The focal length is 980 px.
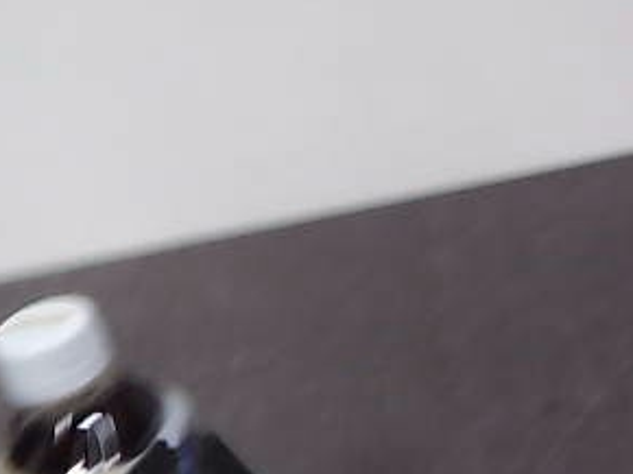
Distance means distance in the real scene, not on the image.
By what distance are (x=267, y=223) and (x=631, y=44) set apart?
290mm

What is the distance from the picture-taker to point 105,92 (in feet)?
2.39

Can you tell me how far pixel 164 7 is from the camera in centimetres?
70.0

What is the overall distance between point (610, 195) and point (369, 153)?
16.9 cm

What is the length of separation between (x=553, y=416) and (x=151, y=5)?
0.39m

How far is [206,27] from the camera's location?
0.71 m

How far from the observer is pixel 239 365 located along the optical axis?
613 mm

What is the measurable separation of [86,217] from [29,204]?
0.153ft

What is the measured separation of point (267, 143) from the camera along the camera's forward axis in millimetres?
751

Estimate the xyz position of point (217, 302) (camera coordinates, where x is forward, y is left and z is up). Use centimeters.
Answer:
(69.1, 7.0, -4.6)

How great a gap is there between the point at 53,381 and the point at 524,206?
0.51 m

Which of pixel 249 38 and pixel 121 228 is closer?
pixel 249 38

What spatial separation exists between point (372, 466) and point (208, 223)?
12.58 inches

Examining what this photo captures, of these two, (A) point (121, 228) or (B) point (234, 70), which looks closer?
(B) point (234, 70)

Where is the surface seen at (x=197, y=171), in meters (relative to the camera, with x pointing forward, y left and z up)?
(0.759, 0.092, 0.051)

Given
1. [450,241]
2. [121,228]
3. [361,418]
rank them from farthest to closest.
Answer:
[121,228]
[450,241]
[361,418]

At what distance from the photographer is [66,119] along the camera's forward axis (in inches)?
28.93

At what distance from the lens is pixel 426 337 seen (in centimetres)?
60.2

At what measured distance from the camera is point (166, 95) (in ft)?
2.39

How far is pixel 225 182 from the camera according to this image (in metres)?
0.77

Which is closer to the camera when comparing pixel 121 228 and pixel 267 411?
pixel 267 411

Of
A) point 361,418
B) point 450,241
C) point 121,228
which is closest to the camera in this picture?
point 361,418

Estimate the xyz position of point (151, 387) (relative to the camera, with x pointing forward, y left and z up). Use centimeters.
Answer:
(29.4, 5.0, -4.6)
